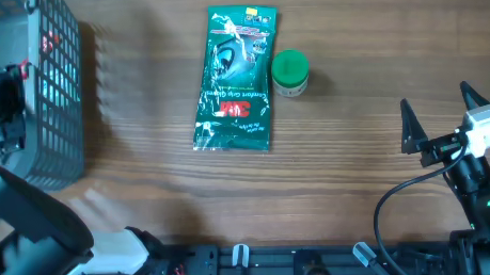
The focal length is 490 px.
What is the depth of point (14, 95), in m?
0.726
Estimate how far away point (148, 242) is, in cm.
71.0
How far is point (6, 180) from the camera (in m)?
0.417
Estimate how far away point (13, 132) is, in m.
0.717
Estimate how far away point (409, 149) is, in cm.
70.2
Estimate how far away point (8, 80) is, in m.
0.728
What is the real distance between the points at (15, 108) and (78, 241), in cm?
35.2
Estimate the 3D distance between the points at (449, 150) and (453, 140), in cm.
1.6
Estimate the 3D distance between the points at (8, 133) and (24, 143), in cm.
3.2
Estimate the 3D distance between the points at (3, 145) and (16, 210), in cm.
36.0
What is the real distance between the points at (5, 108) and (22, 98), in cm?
5.4
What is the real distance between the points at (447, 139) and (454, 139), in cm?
0.9
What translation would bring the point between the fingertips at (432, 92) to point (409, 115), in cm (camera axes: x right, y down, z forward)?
-4.4, 3.4, -3.3
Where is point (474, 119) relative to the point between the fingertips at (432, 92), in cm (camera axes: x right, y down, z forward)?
6.5, 4.2, 0.4
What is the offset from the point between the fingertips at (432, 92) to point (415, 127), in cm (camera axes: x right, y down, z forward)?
-3.9, 4.9, -4.9
